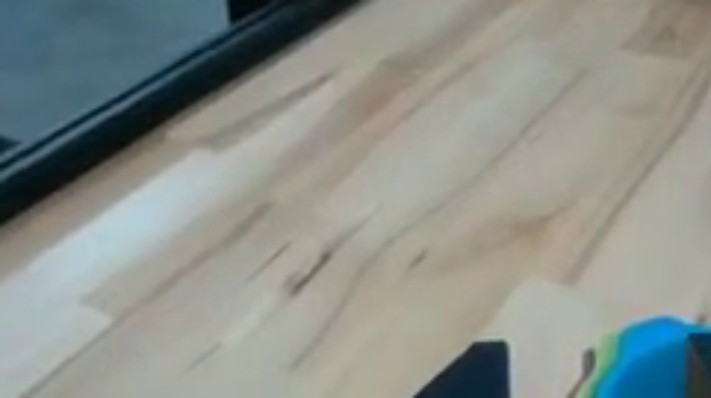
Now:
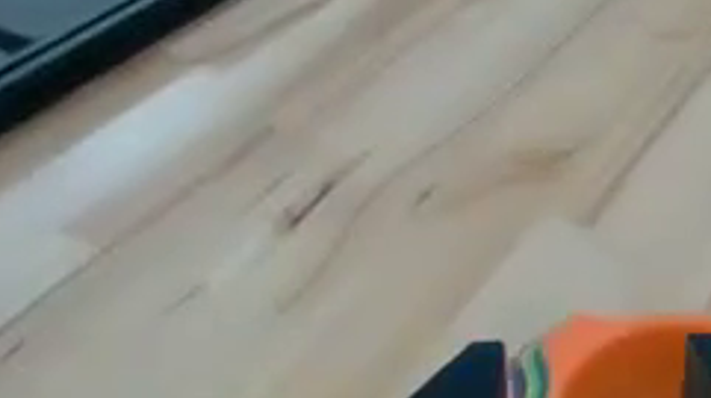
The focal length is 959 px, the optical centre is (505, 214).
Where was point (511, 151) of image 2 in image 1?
[496, 218]
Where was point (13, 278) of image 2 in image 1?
[36, 347]
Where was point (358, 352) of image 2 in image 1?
out of view
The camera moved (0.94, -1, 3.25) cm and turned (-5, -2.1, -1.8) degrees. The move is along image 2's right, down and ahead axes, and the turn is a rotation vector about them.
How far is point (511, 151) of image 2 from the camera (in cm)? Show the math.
Match in image 1: (496, 218)
Lens distortion: small
Without the rotation = (496, 218) rotated by (5, 2.1, 1.8) degrees = (532, 134)
Parallax in x = 532 - 511 = 21 px
Pixels from centre = 532 - 505 = 27 px
Depth = (focal length * move right - pixels from centre * move ahead) / parallax = (959 * 0.94 - 27 * 3.25) / 21 = (901.46 - 87.75) / 21 = 813.71 / 21 = 38.7 cm
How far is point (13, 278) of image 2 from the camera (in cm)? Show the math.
Match in image 1: (36, 347)
Lens distortion: small
Without the rotation = (36, 347) rotated by (5, 2.1, 1.8) degrees = (80, 247)
Parallax in x = 80 - 13 = 67 px
Pixels from centre = 80 - 505 = -425 px
Depth = (focal length * move right - pixels from centre * move ahead) / parallax = (959 * 0.94 - (-425) * 3.25) / 67 = (901.46 - (-1381.25)) / 67 = 2282.71 / 67 = 34.1 cm
